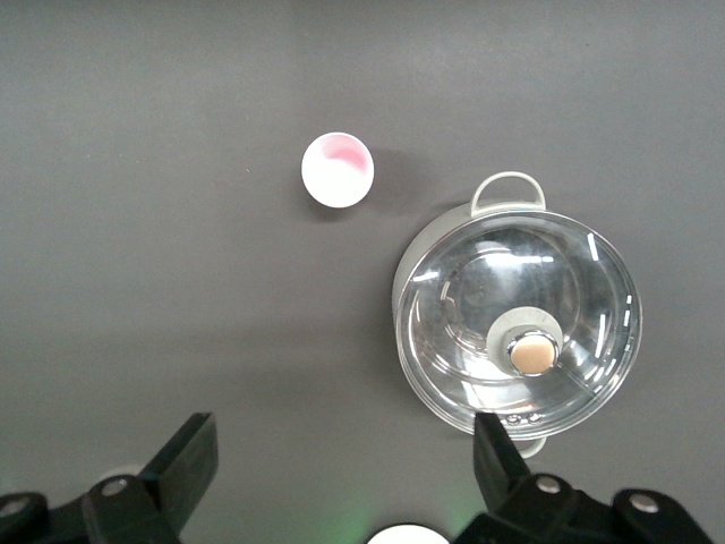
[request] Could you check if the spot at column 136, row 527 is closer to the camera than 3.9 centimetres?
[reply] nope
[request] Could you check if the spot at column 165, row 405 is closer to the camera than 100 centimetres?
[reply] yep
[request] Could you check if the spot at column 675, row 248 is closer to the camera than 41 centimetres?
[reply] nope
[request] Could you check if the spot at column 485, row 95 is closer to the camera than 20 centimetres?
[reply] nope
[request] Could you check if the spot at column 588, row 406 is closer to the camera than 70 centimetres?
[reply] yep
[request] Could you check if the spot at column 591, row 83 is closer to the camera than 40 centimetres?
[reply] nope
